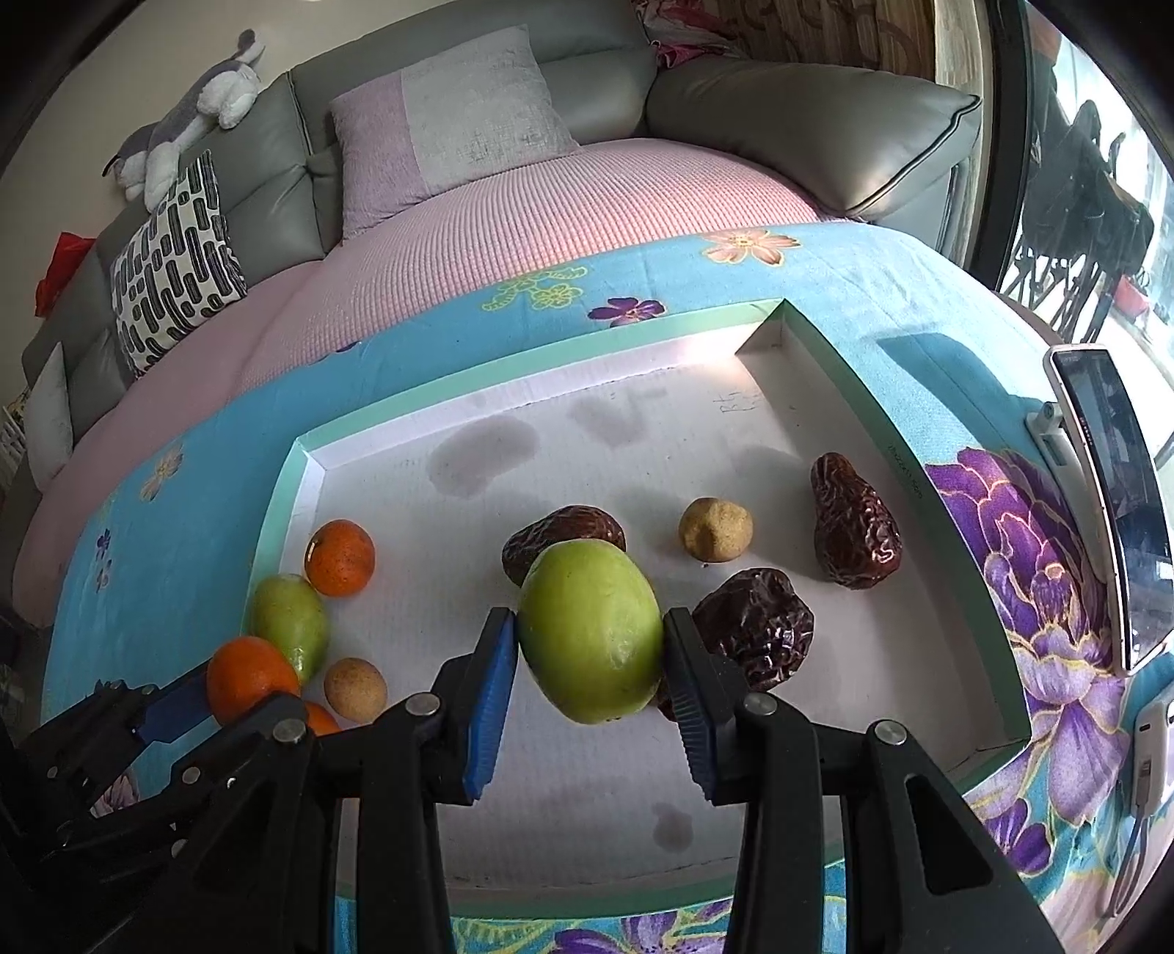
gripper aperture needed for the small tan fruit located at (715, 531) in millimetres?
about 27 mm
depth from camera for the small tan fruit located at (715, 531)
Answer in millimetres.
about 149 mm
